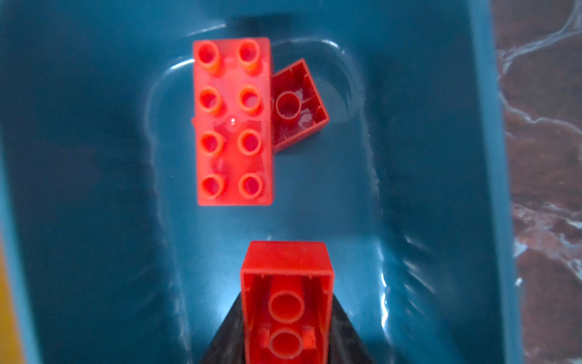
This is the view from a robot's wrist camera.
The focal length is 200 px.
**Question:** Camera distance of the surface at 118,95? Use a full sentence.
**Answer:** The camera sees the surface at 118,95 at a depth of 4.3 inches.

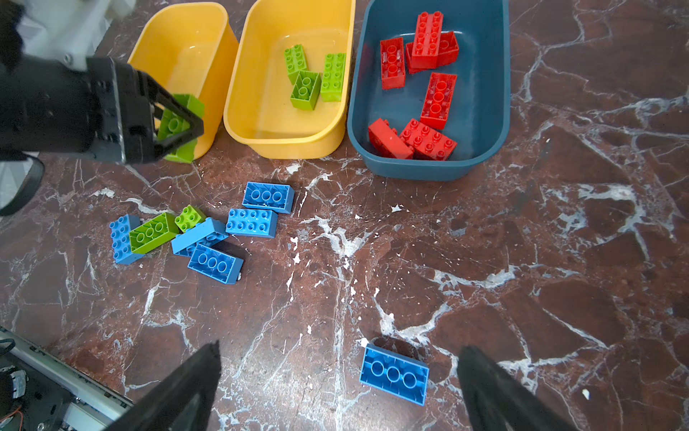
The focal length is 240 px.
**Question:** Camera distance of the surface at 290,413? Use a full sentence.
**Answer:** The camera sees the surface at 290,413 at a depth of 10.8 inches.

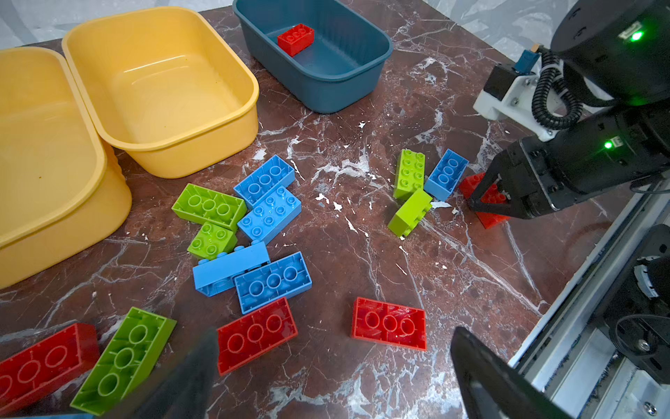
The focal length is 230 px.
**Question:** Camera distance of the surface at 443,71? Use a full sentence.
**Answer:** The camera sees the surface at 443,71 at a depth of 17.8 inches.

